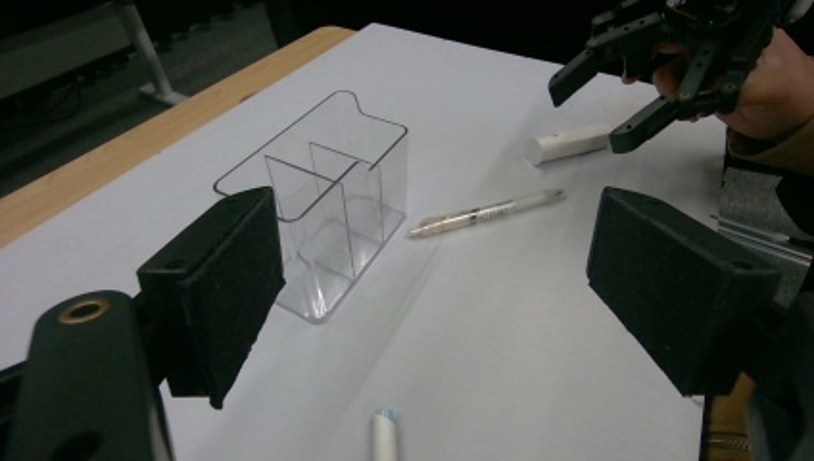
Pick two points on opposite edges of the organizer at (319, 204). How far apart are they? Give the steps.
Physical size ≈ 11.4 cm
Edge pixels: (278, 134), (375, 259)
Size in pixels = √((375 − 278)² + (259 − 134)²) = 158 px
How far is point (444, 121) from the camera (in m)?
0.464
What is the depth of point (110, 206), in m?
0.371
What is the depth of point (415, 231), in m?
0.340
